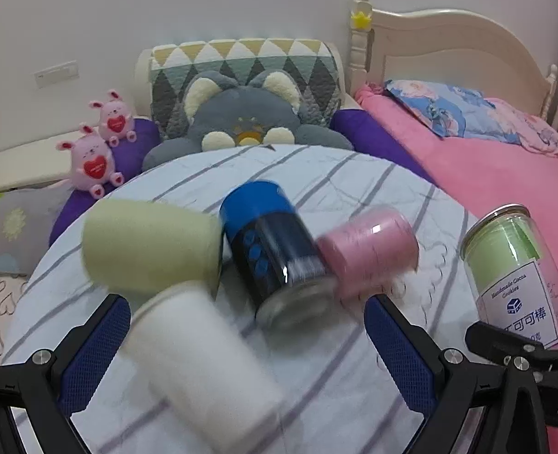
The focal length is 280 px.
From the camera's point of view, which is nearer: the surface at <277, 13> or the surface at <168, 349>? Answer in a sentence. Pretty sure it's the surface at <168, 349>.
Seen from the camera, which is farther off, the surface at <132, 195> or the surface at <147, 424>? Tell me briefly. the surface at <132, 195>
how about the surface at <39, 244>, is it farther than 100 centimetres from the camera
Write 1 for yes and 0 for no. 0
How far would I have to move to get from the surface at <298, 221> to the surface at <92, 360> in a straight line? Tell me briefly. About 17.2 centimetres, straight-line.
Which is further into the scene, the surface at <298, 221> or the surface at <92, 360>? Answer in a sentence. The surface at <298, 221> sits farther back.
